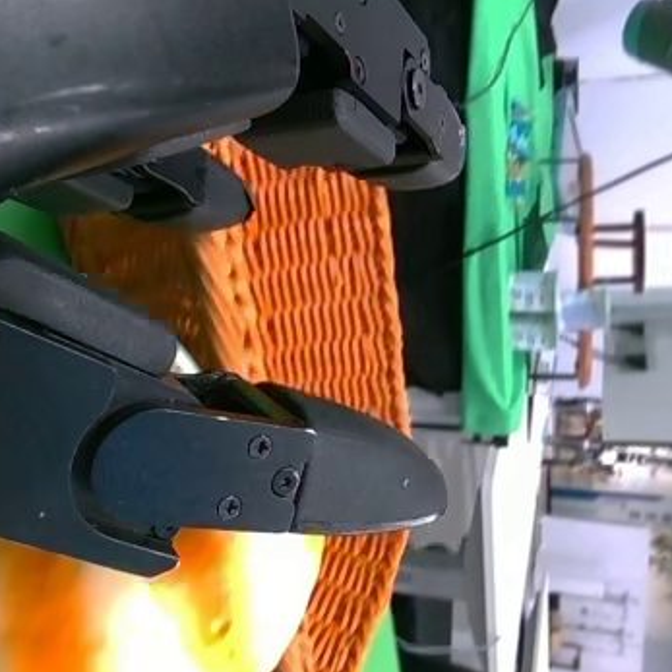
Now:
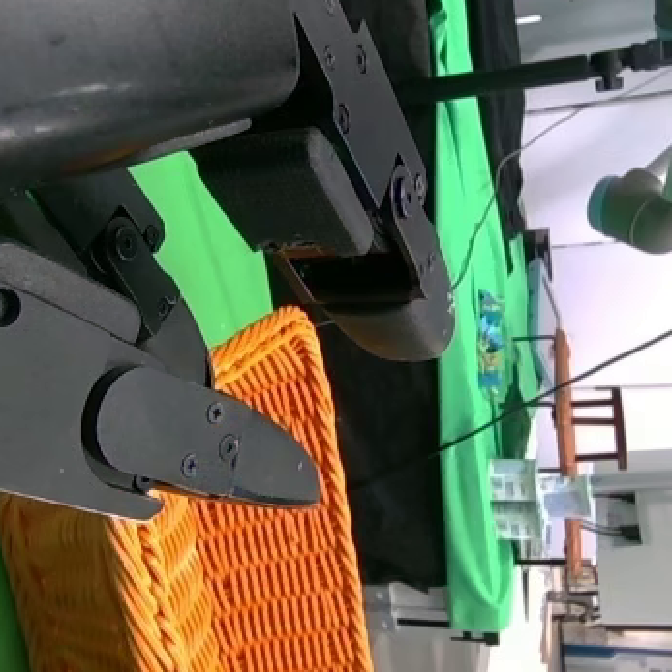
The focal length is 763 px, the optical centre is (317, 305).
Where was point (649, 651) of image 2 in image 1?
[631, 496]
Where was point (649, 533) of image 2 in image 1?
[655, 361]
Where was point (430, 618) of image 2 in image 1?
[443, 422]
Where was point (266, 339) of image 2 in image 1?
hidden
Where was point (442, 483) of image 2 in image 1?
[463, 289]
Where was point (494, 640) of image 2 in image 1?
[503, 442]
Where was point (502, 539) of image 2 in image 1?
[517, 349]
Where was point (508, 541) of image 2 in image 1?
[522, 351]
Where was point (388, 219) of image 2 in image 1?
moved
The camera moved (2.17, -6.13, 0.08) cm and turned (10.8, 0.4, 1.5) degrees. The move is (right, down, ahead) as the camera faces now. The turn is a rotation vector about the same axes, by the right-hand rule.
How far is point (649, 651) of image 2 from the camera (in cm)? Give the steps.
Same point in image 1: (631, 496)
Lens distortion: small
With the camera's turn undone = (631, 496) rotated by (-10.8, -0.4, -1.5) degrees = (653, 648)
Shift in x = 653 − 649 = 4 px, too small to triangulate
Depth by eye ≈ 555.7 cm
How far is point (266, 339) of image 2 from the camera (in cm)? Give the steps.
Same point in image 1: hidden, so can't triangulate
Depth by eye ≈ 33.2 cm
